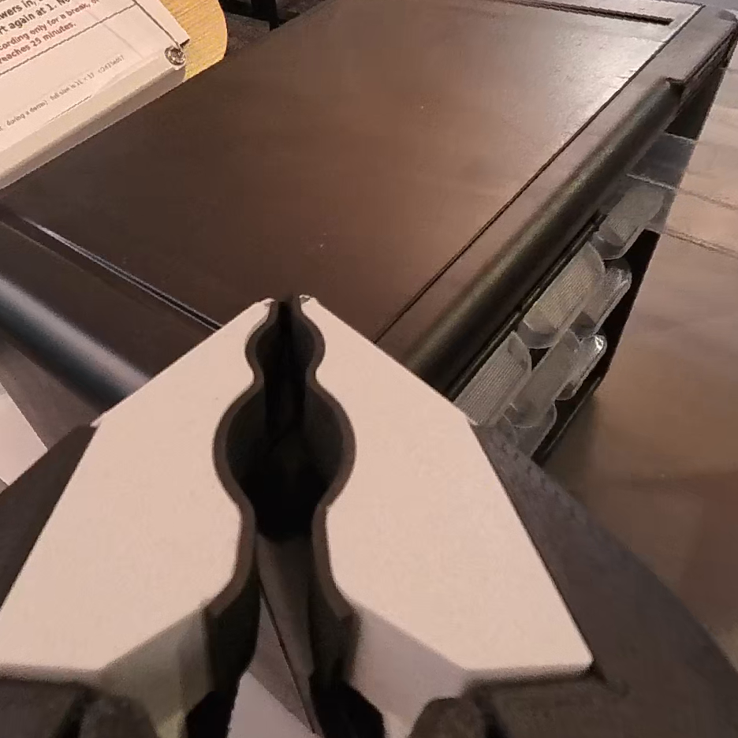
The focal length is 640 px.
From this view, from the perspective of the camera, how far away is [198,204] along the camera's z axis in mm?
185

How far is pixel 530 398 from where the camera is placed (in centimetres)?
26.6

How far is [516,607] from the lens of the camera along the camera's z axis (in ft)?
0.235

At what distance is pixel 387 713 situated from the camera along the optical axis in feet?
0.244

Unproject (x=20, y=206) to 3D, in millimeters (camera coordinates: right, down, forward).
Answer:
(-110, -51, 187)

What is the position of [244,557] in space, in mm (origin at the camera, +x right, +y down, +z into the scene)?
(-15, 22, 73)

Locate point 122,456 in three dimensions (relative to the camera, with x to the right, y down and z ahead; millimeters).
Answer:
(-35, 12, 85)

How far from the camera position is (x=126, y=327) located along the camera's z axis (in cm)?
15.1

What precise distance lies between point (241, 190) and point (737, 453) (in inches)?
12.82

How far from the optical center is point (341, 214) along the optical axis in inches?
7.03

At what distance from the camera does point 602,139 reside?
7.88 inches

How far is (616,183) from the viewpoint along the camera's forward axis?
0.201 m

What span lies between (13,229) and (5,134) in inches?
6.22

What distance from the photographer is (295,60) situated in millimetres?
246
